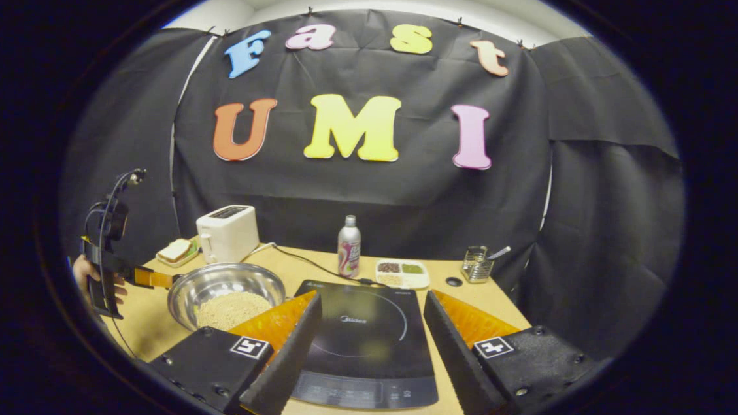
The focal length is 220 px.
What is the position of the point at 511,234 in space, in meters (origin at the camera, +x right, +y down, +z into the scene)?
(0.643, 0.132, 0.786)

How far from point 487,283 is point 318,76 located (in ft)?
3.56

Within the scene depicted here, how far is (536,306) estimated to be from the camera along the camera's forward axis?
0.63 metres

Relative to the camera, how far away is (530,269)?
0.76 m

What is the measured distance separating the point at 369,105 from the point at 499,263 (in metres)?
0.97

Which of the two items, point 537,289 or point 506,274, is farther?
point 506,274

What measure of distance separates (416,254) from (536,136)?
2.773 ft

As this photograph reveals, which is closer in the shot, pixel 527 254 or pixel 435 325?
pixel 435 325

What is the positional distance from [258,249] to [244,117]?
63.5 centimetres

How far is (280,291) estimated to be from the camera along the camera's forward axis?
381mm

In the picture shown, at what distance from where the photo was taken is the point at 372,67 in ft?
2.36

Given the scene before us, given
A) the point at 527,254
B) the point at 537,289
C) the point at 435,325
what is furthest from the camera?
the point at 527,254

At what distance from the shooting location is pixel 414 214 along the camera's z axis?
81.2 centimetres

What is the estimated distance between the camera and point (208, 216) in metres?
0.53

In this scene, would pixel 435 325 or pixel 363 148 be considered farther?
pixel 363 148

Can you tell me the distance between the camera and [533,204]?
744mm

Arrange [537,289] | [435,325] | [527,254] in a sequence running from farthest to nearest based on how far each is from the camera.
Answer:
[527,254] > [537,289] > [435,325]

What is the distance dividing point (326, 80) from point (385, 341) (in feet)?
3.26

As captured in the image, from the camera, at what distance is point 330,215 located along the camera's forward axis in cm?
82.5

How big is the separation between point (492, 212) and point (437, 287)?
0.47 metres

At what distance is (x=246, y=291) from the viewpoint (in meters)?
0.41

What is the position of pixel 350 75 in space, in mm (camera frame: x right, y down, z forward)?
(-82, -639, 727)

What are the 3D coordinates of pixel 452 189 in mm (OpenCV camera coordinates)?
(329, -81, 783)
